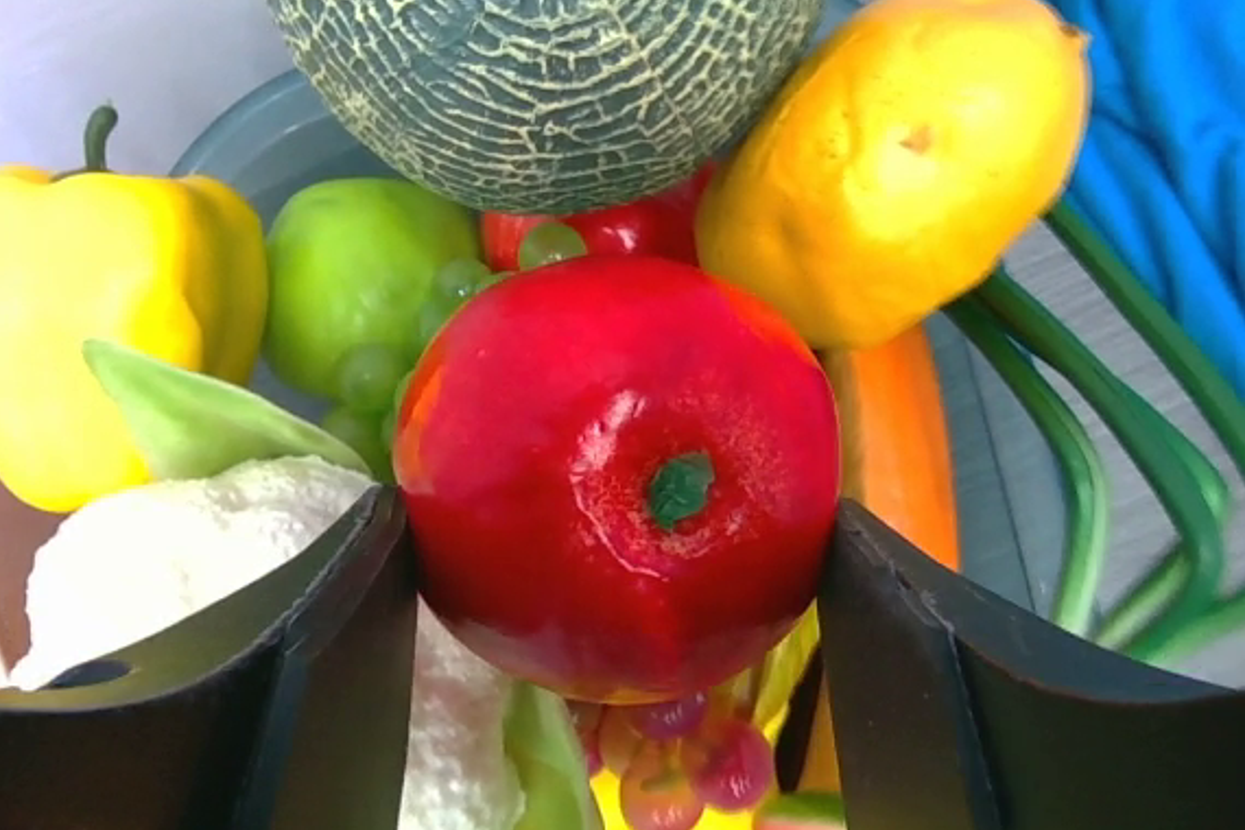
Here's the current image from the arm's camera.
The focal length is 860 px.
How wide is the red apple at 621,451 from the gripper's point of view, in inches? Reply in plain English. The real-world width of the red apple at 621,451 is close to 2.6 inches.
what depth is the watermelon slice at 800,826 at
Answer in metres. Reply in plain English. From where the picture was taken, the watermelon slice at 800,826 is about 0.185 metres away.
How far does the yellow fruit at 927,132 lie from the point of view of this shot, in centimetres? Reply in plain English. The yellow fruit at 927,132 has a depth from the camera of 15.6 centimetres.
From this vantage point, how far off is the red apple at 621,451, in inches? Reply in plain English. The z-distance from the camera to the red apple at 621,451 is 4.5 inches.
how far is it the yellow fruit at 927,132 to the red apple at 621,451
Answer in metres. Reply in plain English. A string stretched from the yellow fruit at 927,132 to the red apple at 621,451 would measure 0.089 metres.
